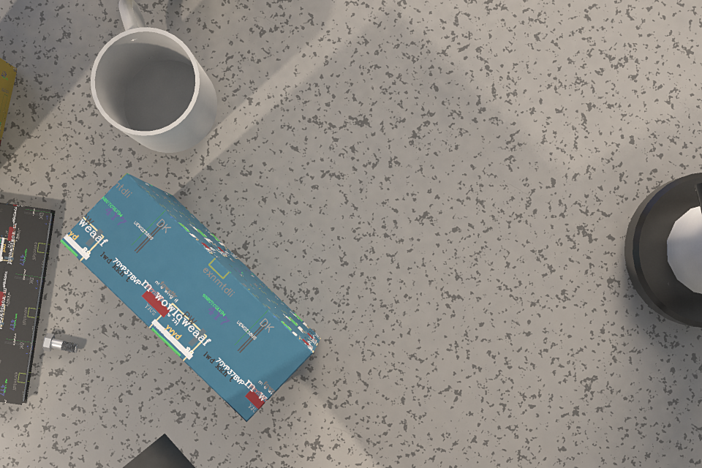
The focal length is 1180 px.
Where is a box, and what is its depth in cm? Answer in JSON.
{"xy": [192, 292], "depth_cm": 74.3}
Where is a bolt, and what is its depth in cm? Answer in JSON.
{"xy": [58, 344], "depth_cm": 92.7}
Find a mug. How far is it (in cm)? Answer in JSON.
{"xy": [153, 86], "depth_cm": 94.2}
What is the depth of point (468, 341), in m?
0.938
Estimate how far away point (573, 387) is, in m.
0.936
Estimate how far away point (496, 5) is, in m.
0.949
